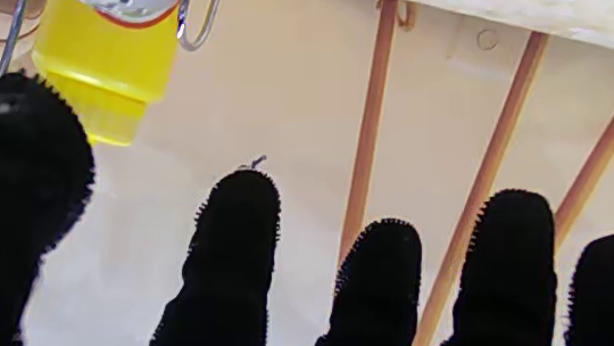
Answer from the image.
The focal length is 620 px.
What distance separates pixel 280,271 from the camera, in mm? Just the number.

433

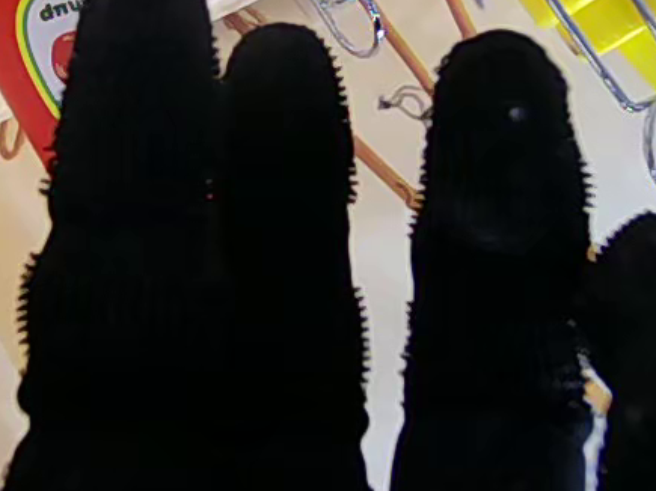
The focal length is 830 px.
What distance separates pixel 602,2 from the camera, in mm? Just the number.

277

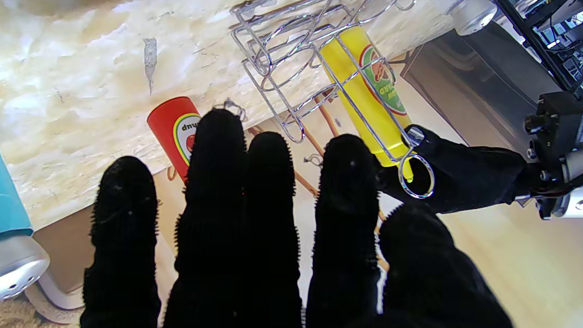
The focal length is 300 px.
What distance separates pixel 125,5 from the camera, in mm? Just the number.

149

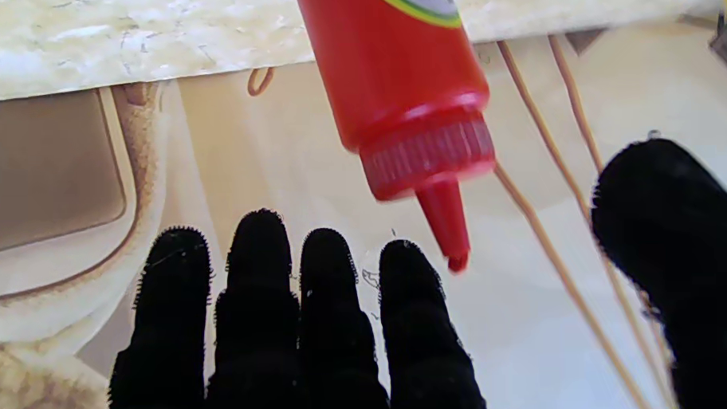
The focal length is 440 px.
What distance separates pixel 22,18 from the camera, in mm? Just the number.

200

